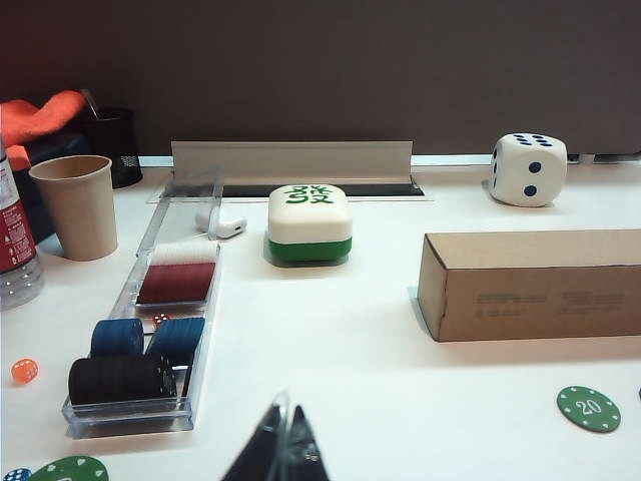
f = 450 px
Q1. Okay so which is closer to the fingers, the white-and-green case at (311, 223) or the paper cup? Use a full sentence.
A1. Of the white-and-green case and the paper cup, the manipulator's fingertips sit nearer to the white-and-green case.

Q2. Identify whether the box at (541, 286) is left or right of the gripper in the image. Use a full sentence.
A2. To reach the box, the hand has to go right.

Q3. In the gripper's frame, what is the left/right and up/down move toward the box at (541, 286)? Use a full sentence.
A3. The in-plane displacement from the gripper axis to the box at (541, 286) amounts to 16.9 centimeters right and 12.0 centimeters down.

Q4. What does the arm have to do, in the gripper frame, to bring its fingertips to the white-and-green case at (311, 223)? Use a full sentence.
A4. In the end effector's own frame, reaching the white-and-green case at (311, 223) takes a move of 1.1 centimeters left, 12.1 centimeters down and 33.3 centimeters forward.

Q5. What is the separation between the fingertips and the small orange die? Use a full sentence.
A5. The distance separating the small orange die from the fingertips is 31.0 centimeters.

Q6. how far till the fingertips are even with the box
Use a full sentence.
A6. Counting only the direction the gripper points, the box is ahead of the jaw tips by 22.6 centimeters.

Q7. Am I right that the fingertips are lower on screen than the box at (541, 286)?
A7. Yes.

